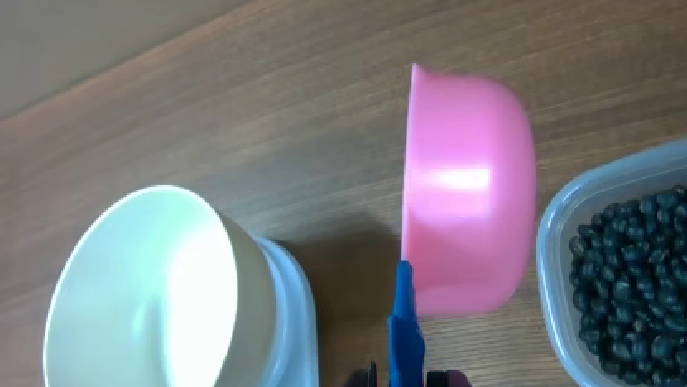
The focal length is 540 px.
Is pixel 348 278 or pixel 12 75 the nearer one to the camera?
pixel 348 278

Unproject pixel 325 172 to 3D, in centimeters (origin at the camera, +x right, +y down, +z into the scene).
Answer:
(-1.3, -1.6, 43.4)

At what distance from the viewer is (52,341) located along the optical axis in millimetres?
387

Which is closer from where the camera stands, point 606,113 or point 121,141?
point 606,113

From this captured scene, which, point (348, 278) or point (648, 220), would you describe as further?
point (348, 278)

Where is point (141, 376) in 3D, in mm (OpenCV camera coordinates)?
(-144, 132, 405)

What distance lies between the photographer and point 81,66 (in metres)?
0.65

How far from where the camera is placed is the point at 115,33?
60.1cm

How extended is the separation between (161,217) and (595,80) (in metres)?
0.31

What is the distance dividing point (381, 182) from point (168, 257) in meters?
0.17

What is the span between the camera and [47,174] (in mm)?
652

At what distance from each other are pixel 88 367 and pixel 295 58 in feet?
0.96

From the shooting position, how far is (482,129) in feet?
0.42

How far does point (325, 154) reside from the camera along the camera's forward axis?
44.0 cm

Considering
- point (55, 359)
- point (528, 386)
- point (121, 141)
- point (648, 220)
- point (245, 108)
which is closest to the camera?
point (648, 220)

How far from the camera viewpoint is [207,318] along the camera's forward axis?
0.40 metres

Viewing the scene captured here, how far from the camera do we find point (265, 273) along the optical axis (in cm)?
34.8

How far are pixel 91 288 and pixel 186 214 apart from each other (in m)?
0.09

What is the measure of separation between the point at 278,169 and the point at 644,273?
30.3 cm

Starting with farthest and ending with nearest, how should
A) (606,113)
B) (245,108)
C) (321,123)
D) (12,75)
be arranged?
(12,75)
(245,108)
(321,123)
(606,113)

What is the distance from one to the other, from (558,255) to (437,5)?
25.0 centimetres

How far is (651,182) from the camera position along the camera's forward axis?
0.806 ft

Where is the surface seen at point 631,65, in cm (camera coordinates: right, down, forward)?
(18.6, -8.3, 32.6)
